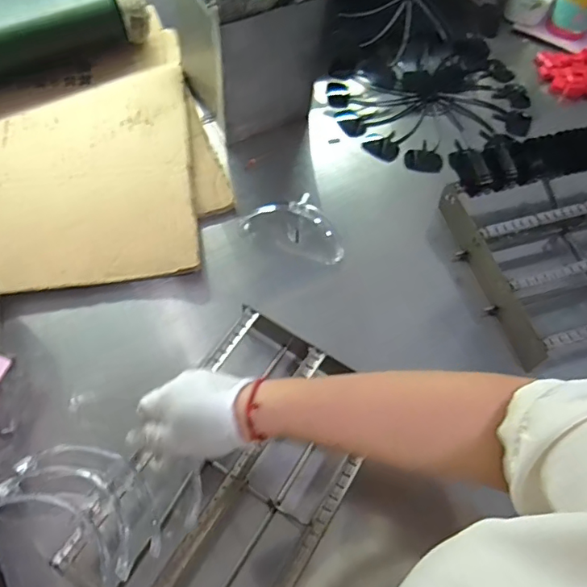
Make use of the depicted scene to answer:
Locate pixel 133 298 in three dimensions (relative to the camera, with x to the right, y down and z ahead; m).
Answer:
(-0.205, 0.007, 0.653)

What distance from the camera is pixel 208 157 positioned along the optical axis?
73.5cm

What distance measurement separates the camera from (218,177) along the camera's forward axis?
721 millimetres

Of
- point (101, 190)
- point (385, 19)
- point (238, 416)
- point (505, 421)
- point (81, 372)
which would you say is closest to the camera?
point (505, 421)

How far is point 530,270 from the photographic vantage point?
777mm

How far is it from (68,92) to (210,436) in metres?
0.605

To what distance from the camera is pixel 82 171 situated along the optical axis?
2.311ft

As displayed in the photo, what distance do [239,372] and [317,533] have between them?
0.233 m

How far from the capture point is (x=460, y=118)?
32.08 inches

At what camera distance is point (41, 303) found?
0.615 m

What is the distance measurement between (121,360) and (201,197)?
24.1 centimetres

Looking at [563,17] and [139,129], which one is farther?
[563,17]

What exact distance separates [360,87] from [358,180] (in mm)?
204

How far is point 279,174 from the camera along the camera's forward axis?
78.3cm

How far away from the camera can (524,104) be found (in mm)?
861

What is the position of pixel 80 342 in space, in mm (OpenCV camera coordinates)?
(-262, 60, 628)

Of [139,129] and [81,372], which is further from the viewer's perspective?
[139,129]

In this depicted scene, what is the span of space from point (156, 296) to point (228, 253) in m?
0.111

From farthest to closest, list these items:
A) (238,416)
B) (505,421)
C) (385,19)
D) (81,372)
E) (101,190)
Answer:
(385,19)
(101,190)
(81,372)
(238,416)
(505,421)

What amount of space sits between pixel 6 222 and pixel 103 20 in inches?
13.68

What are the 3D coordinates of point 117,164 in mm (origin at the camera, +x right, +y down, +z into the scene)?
(-246, -180, 710)

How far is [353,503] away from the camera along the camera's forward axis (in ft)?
2.095

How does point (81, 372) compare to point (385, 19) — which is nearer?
point (81, 372)
